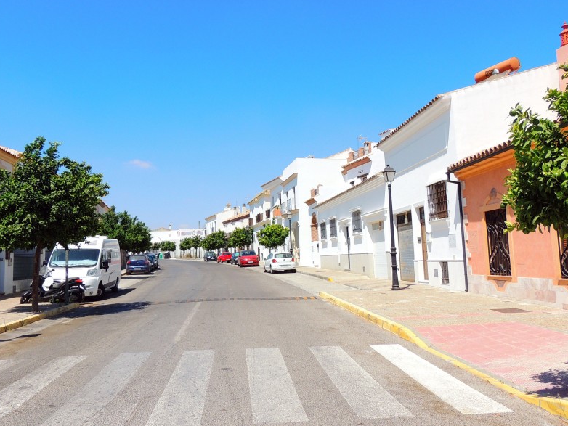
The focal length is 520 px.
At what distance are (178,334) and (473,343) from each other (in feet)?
18.1

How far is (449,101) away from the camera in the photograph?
16.6 m

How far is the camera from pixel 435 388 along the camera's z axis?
20.5 feet

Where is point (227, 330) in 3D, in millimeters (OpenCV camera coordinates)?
(-1168, 2425, 10755)

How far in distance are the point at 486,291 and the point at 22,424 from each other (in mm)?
13006

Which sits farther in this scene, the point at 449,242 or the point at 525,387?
the point at 449,242

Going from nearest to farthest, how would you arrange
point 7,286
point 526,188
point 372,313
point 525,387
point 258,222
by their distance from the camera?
point 526,188 → point 525,387 → point 372,313 → point 7,286 → point 258,222

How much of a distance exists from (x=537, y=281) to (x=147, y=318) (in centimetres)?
963

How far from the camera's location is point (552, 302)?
39.9 feet

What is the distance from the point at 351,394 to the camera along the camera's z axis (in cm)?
597

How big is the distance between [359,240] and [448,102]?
1319 cm

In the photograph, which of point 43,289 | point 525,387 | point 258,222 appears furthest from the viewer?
point 258,222

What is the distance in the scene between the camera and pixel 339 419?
201 inches

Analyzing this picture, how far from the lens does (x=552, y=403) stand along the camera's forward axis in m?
5.32

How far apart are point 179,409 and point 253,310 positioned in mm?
8841

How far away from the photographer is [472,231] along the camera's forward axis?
15.6m

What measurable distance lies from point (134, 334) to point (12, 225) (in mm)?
5464

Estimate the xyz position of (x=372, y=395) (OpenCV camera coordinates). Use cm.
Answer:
(100, 205, 593)

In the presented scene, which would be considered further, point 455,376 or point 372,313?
point 372,313

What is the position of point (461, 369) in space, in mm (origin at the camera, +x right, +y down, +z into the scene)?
(2378, 2100, 7110)

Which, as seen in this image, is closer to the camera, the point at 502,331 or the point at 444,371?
the point at 444,371

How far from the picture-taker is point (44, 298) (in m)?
16.8

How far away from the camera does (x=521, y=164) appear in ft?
16.4
